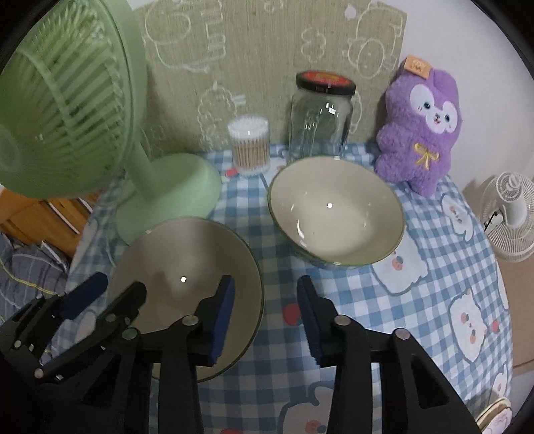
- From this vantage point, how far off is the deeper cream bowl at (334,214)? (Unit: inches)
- 8in.
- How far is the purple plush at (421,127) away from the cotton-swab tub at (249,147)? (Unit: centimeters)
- 24cm.
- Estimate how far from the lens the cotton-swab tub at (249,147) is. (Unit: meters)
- 0.25m.
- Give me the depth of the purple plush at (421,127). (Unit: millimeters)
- 194mm.
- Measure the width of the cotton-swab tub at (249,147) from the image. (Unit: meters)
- 0.05m.
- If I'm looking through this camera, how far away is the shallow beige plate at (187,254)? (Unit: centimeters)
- 17cm.
